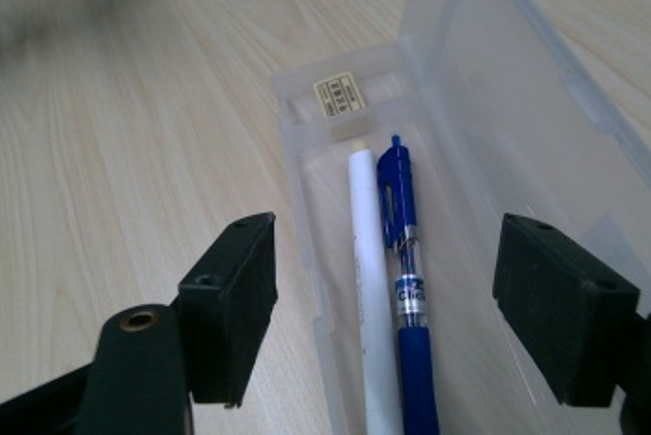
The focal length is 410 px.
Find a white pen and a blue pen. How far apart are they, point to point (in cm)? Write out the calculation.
White pen: pixel (368, 266), depth ≈ 16.9 cm
Blue pen: pixel (403, 256), depth ≈ 16.8 cm
Gap in the image plane ≈ 1.5 cm
Depth gap = 16.9 - 16.8 = 0.1 cm
Total distance = √(gap in the image plane² + depth gap²) = √(1.5² + 0.1²) = 1.5 cm
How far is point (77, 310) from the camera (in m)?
0.191
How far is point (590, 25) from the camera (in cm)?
22.8
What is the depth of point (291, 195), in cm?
20.4
